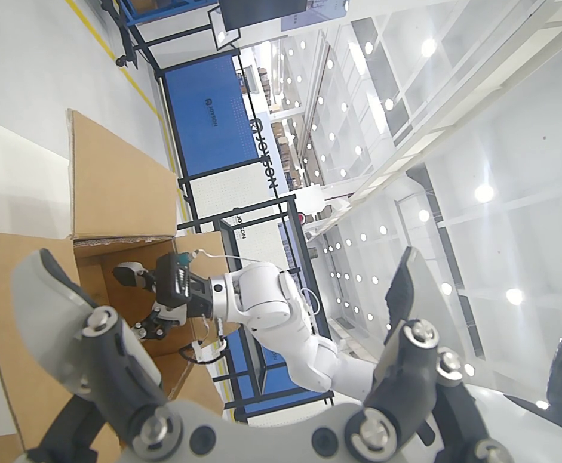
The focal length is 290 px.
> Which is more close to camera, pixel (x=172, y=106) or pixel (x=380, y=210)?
pixel (x=172, y=106)
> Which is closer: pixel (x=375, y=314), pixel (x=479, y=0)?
pixel (x=479, y=0)
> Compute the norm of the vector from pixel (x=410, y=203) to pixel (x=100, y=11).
5.57 metres
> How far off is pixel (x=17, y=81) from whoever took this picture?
1.17 metres
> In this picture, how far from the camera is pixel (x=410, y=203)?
5.81 metres
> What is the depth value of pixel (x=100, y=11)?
2.17 metres
